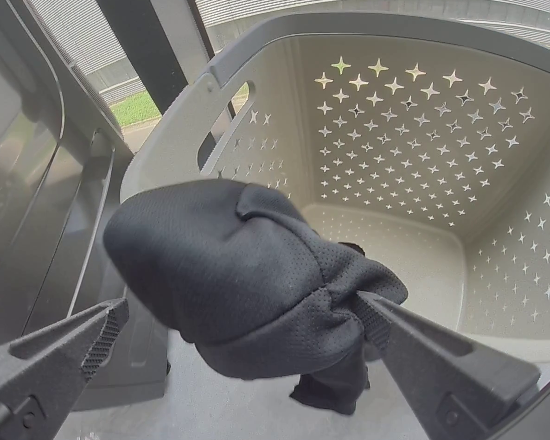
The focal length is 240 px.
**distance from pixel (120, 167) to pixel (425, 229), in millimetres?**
535 mm

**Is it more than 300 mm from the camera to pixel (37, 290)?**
nope

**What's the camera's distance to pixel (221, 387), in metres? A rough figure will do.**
0.36 m

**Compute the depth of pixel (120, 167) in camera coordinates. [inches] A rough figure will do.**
13 in

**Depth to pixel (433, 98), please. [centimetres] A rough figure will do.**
22 cm

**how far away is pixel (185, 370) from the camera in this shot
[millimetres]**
375 mm

